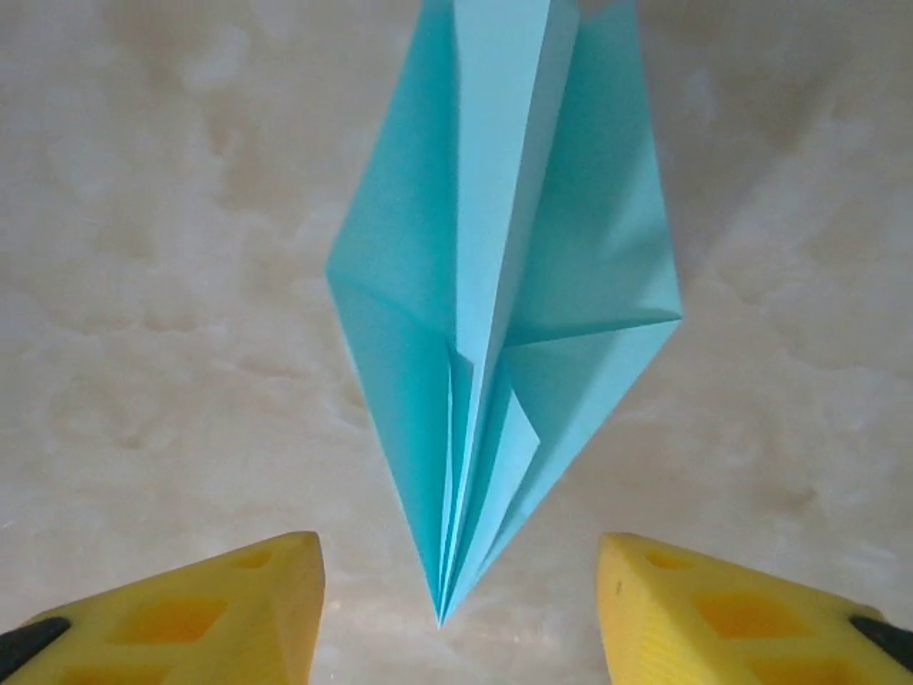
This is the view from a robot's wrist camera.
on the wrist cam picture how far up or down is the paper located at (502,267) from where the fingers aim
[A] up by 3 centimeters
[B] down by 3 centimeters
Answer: A
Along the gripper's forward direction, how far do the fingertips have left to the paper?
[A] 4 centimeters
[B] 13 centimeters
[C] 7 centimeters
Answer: C
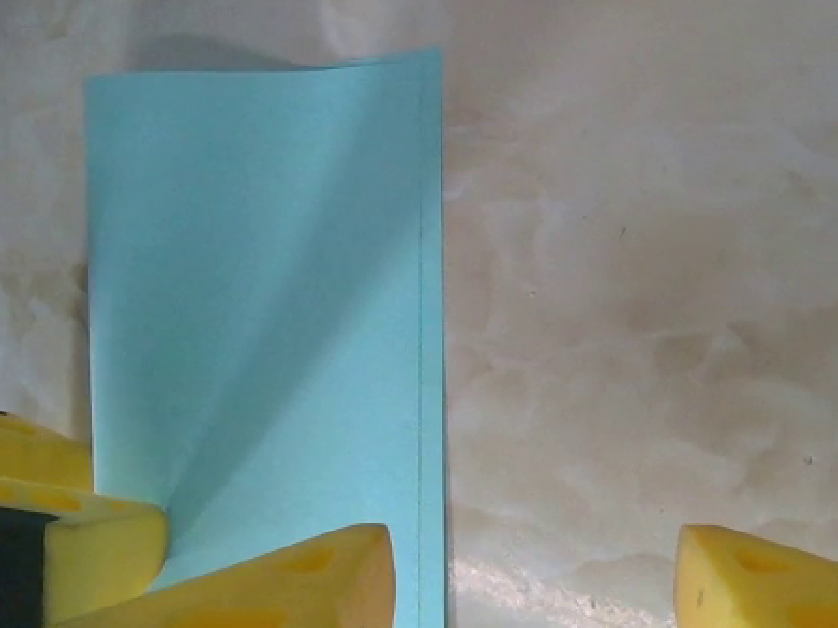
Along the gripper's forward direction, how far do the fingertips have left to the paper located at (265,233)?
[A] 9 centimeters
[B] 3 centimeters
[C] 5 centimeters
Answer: A
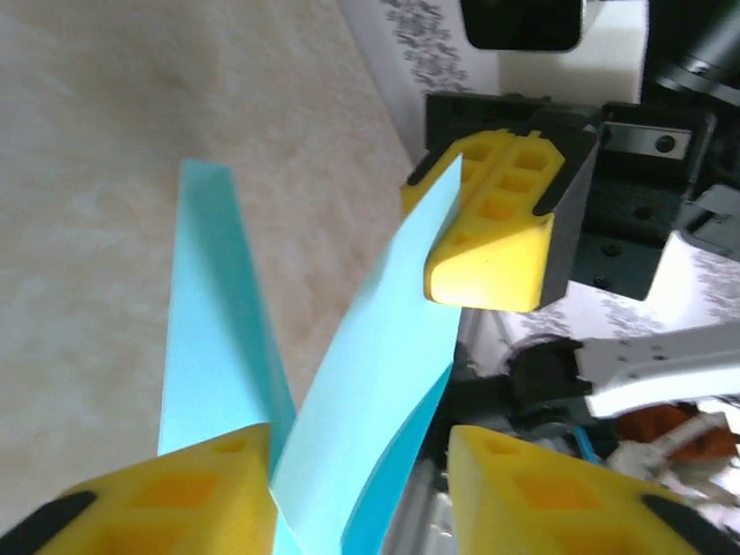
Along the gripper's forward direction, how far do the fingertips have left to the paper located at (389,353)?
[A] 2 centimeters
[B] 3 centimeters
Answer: B
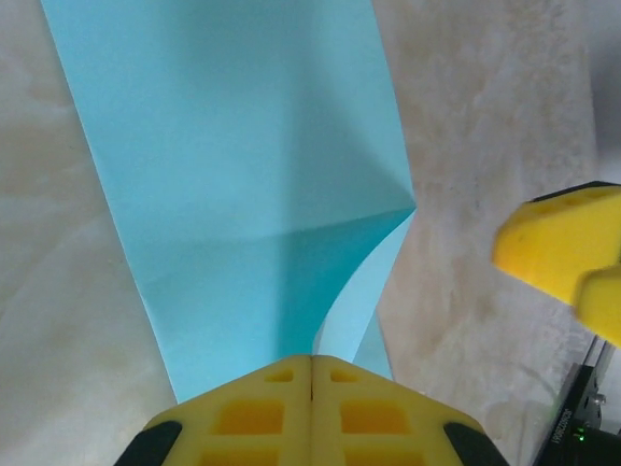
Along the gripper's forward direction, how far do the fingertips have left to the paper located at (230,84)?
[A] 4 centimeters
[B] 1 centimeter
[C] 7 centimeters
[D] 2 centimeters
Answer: C
